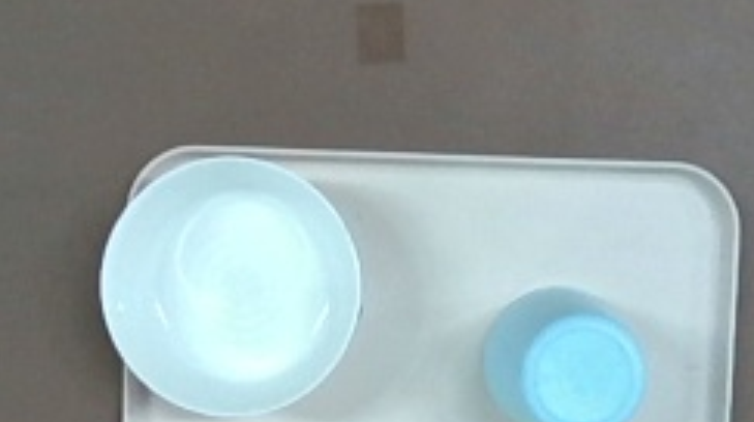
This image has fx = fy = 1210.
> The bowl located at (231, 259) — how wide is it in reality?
Approx. 12.0 cm.
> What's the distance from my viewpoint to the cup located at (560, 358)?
Approx. 52.1 cm.
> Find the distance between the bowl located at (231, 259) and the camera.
Approx. 59.0 cm.
